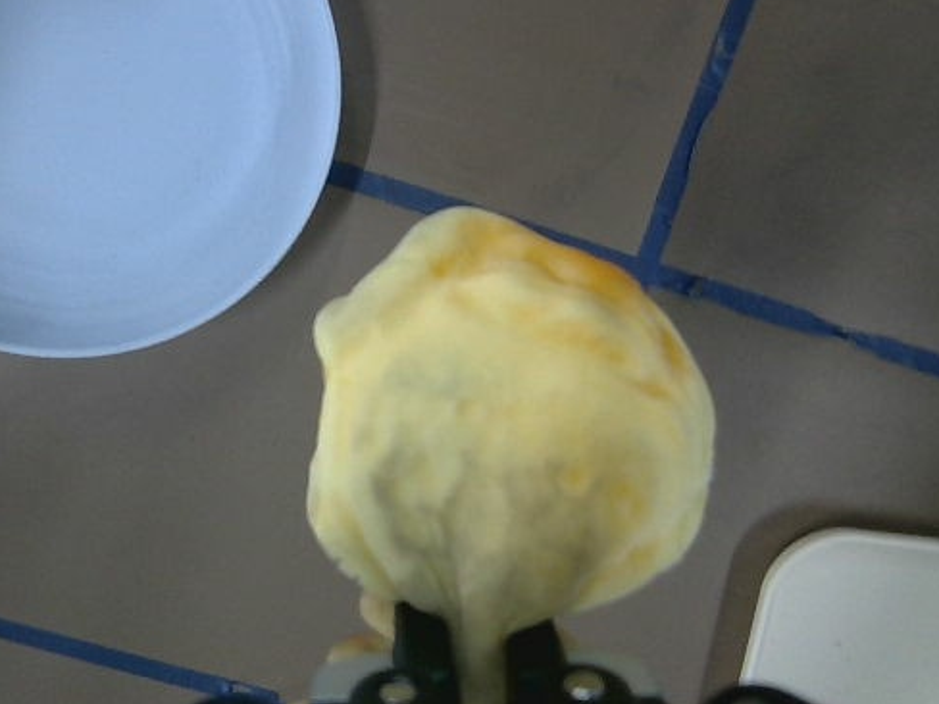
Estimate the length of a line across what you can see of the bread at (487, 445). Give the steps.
Physical size ≈ 7.5 cm
Opposite edges: (350, 293), (623, 596)
Apparent size = √((623 - 350)² + (596 - 293)²) = 408 px
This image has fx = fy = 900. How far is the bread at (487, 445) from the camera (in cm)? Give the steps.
Distance from the camera = focal length × physical size / apparent size = 900 × 7.5 / 408 = 16.5 cm
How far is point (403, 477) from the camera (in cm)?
15.2
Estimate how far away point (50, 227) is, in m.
0.361
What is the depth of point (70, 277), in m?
0.366
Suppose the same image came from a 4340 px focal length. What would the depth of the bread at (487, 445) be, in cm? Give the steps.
Distance from the camera = focal length × physical size / apparent size = 4340 × 7.5 / 408 = 79.8 cm
